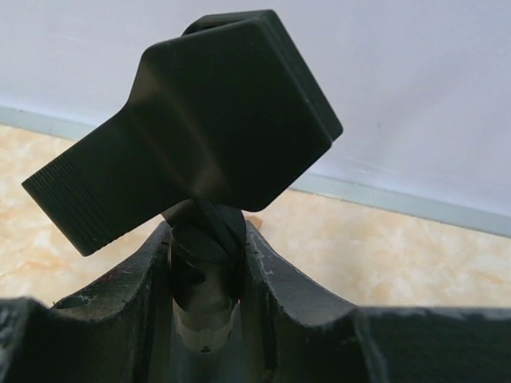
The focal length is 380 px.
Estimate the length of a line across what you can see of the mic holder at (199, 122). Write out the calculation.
Physical size ≈ 7.6 cm
Edge pixels: (73, 243), (297, 49)
Apparent size = √((297 − 73)² + (243 − 49)²) = 296 px
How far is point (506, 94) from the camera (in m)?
0.26
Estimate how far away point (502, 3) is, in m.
0.22
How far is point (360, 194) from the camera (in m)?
0.35
